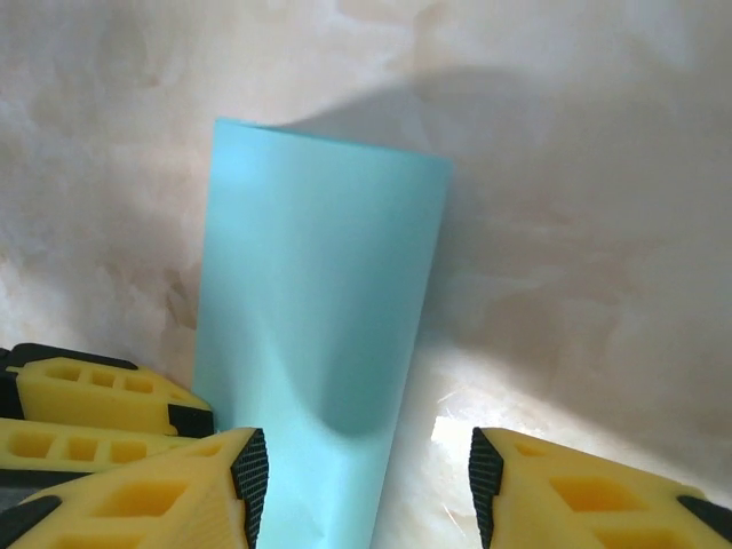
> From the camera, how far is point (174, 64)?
5.8 inches
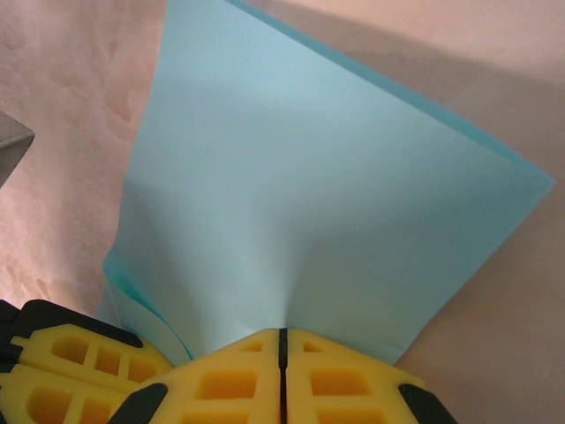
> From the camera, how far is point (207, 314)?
4.4 inches
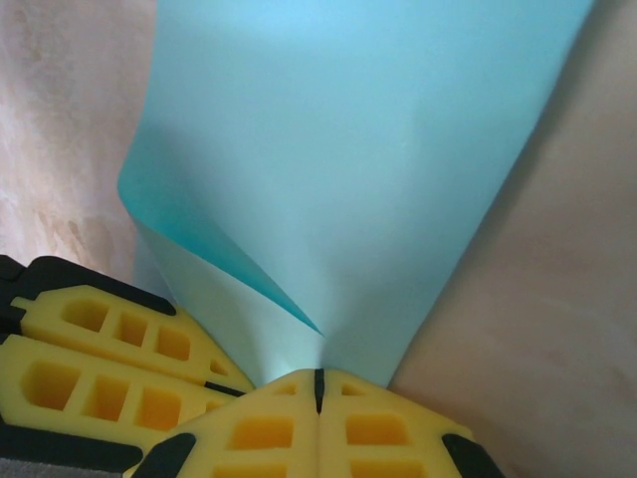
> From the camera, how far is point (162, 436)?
3.4 inches
